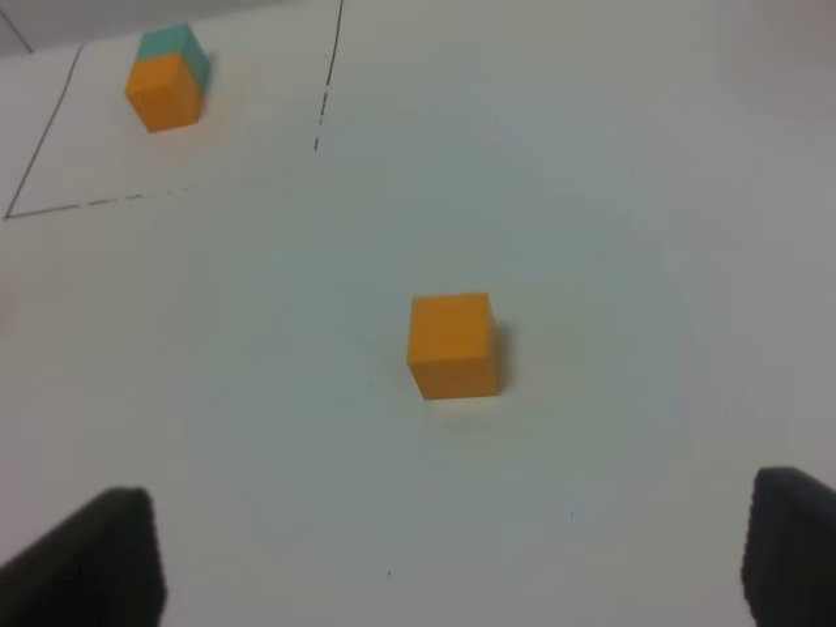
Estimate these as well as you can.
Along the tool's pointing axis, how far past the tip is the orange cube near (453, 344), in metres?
About 0.244 metres along the axis.
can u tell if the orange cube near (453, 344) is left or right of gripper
From what I can see, right.
